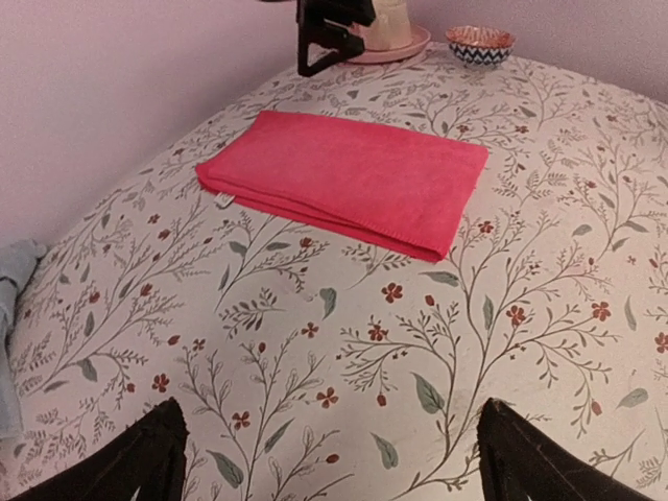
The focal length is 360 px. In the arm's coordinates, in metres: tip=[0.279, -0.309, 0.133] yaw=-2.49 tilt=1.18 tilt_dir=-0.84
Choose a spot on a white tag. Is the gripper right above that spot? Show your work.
White tag: pixel (223, 200)
Where the gripper would land: (371, 468)
Error right in the picture ≈ -0.145 m
Error up in the picture ≈ 0.267 m
Picture right, in the arm's axes = (cos(yaw), sin(yaw)) = (cos(-2.49), sin(-2.49)) = (-0.795, -0.606)
Picture up, in the arm's axes = (-sin(yaw), cos(yaw)) = (0.606, -0.795)
Move = error right × picture right + error up × picture up = -0.145 × (-0.795, -0.606) + 0.267 × (0.606, -0.795) = (0.277, -0.124) m
New position = tip + move = (0.279, -0.309) + (0.277, -0.124) = (0.556, -0.433) m
Distance to move = √(0.277² + (-0.124)²) = 0.303 m
Lined up (within 0.02 m)? 0.303 ≥ 0.02, so no
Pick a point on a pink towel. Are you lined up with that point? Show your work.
Pink towel: pixel (386, 187)
Where the gripper would land: (371, 468)
Error right in the picture ≈ 0.031 m
Error up in the picture ≈ 0.238 m
Picture right, in the arm's axes = (cos(yaw), sin(yaw)) = (cos(-2.49), sin(-2.49)) = (-0.795, -0.606)
Picture up, in the arm's axes = (-sin(yaw), cos(yaw)) = (0.606, -0.795)
Move = error right × picture right + error up × picture up = 0.031 × (-0.795, -0.606) + 0.238 × (0.606, -0.795) = (0.120, -0.208) m
New position = tip + move = (0.279, -0.309) + (0.120, -0.208) = (0.399, -0.517) m
Distance to move = √(0.120² + (-0.208)²) = 0.240 m
Lined up (within 0.02 m)? 0.240 ≥ 0.02, so no
